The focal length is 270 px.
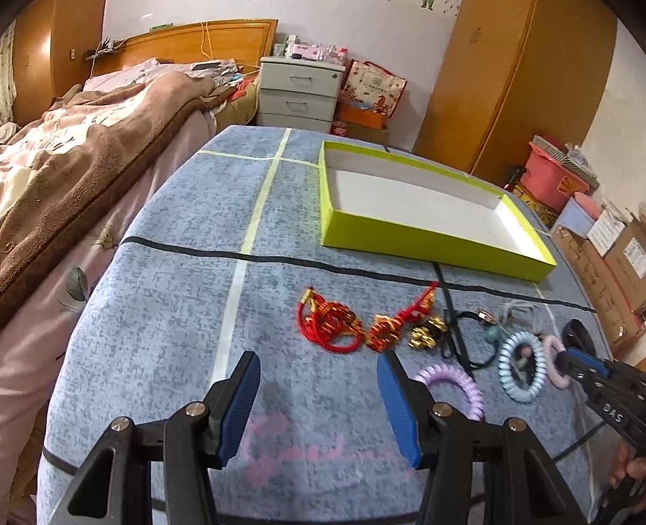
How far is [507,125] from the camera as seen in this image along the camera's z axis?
811 millimetres

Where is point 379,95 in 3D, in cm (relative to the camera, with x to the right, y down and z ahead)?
(34.0, -100.1, 135.8)

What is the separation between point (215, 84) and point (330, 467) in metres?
1.456

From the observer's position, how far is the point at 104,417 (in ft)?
0.277

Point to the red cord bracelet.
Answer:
(327, 326)

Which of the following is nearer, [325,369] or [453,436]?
[453,436]

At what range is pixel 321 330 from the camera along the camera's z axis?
0.489 feet

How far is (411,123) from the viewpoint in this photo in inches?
63.20

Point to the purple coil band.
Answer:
(453, 378)

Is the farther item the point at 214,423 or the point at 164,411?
the point at 164,411

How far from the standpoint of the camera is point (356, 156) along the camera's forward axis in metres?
0.300

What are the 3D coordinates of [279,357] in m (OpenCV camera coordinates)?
(-0.024, 0.051, 0.138)

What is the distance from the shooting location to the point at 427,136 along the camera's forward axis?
1.471m

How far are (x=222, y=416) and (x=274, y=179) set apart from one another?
0.774ft

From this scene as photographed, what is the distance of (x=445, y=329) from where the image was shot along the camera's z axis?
0.162 m

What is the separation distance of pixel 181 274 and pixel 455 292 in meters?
0.206

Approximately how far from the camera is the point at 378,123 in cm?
144.2

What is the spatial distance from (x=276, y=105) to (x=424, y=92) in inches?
39.33

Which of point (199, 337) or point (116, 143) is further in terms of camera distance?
point (116, 143)
